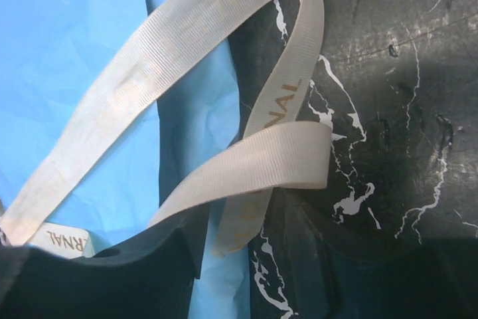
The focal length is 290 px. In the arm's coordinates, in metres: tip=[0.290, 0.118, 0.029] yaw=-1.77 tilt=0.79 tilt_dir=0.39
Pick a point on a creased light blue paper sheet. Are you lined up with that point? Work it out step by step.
Creased light blue paper sheet: pixel (46, 42)
Where the gripper would land, going straight down: (235, 196)
Offset right in the picture ≈ -0.085 m
Offset up in the picture ≈ 0.077 m
Picture right, in the arm's axes = (cos(yaw), sin(yaw)) = (cos(-1.77), sin(-1.77)) = (-0.198, -0.980)
Picture up, in the arm's axes = (-sin(yaw), cos(yaw)) = (0.980, -0.198)
Move = offset right × picture right + offset up × picture up = -0.085 × (-0.198, -0.980) + 0.077 × (0.980, -0.198) = (0.092, 0.068) m
New position = tip + move = (0.290, 0.118) + (0.092, 0.068) = (0.382, 0.186) m
Distance to move = √(0.092² + 0.068²) = 0.114 m
Lined up (within 0.02 m)? 0.114 ≥ 0.02, so no
